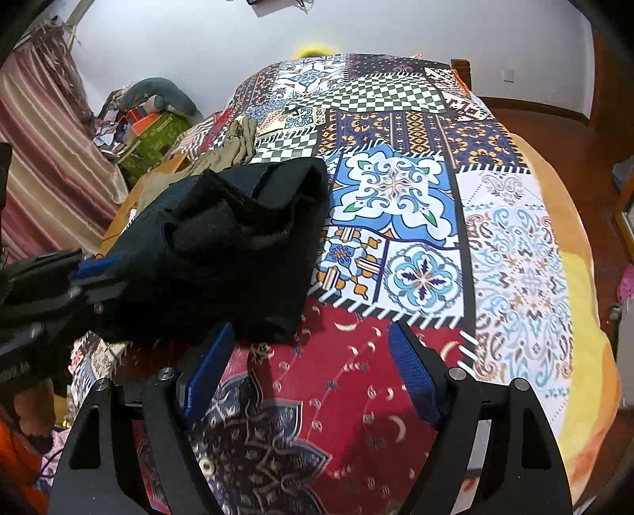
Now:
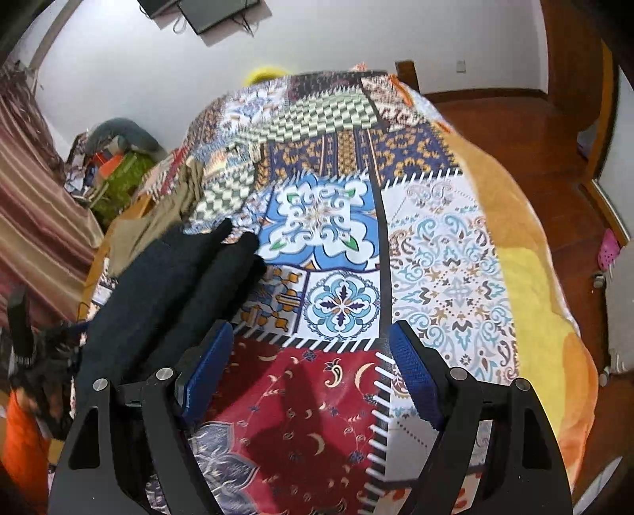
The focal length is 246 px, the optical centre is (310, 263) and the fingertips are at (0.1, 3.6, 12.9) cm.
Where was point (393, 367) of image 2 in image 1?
[476, 347]
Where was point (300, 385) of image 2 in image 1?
[382, 360]
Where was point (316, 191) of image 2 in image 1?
[393, 161]
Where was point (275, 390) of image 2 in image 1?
[356, 363]
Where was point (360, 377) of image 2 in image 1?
[445, 356]
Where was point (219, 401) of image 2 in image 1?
[286, 375]
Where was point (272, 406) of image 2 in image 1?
[351, 383]
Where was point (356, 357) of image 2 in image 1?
[441, 334]
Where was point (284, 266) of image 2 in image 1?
[363, 229]
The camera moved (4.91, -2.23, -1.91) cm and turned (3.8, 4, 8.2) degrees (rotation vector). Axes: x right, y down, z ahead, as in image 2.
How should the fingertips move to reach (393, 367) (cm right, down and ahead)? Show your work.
Match in image 1: (476, 347)
Lens distortion: too large to triangulate
Depth by eye ≈ 14.5 cm
Right of the camera ≈ 5.5 cm
Down from the camera ≈ 6.9 cm
Offset = (right, down, depth) - fingertips = (5.5, 6.9, 14.5) - (0.1, 3.6, 12.9) = (5.4, 3.3, 1.6) cm
Between the fingers? no
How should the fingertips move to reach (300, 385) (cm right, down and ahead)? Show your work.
Match in image 1: (382, 360)
Lens distortion: too large to triangulate
Depth by eye ≈ 15.0 cm
Right of the camera ≈ -0.6 cm
Down from the camera ≈ 8.2 cm
Offset = (right, down, depth) - fingertips = (-0.6, 8.2, 15.0) - (0.1, 3.6, 12.9) = (-0.7, 4.6, 2.1) cm
Between the fingers? no
